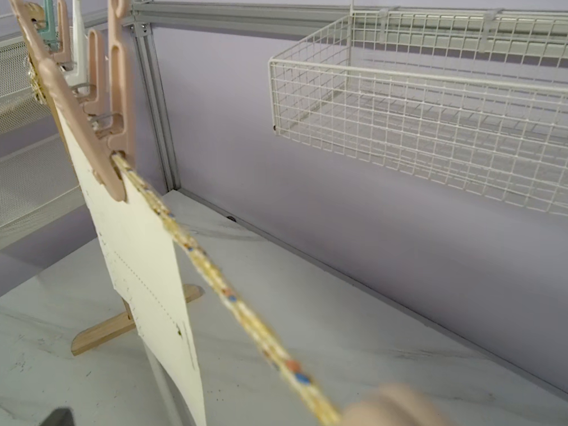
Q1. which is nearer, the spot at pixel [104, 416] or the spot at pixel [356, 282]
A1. the spot at pixel [104, 416]

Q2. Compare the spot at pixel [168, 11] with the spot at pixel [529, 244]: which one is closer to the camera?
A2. the spot at pixel [529, 244]

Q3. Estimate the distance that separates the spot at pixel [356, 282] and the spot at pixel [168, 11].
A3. about 22.4 inches

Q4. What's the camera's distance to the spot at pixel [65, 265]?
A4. about 28.0 inches

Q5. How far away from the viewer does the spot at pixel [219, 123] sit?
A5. about 29.6 inches

